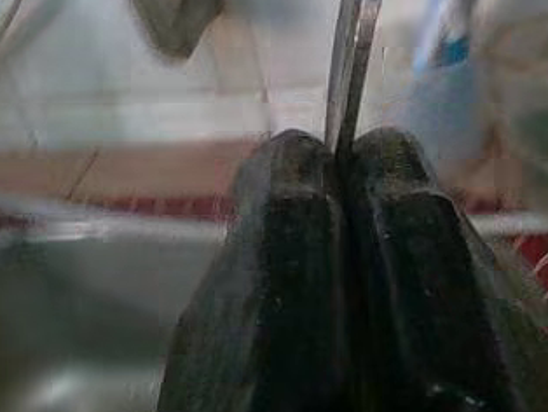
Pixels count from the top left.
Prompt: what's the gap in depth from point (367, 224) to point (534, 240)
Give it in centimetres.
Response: ~29.3 centimeters

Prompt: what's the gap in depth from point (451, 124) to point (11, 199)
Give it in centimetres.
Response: ~10.1 centimeters

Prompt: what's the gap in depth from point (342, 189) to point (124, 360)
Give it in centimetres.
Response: ~44.3 centimeters

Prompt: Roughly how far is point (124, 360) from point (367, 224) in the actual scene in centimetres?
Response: ~48.1 centimeters

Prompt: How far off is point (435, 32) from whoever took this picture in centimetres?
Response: ~34.8 centimeters

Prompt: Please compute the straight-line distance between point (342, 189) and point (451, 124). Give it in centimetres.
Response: ~31.8 centimeters

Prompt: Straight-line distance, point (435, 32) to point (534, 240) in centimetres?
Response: ~11.9 centimeters

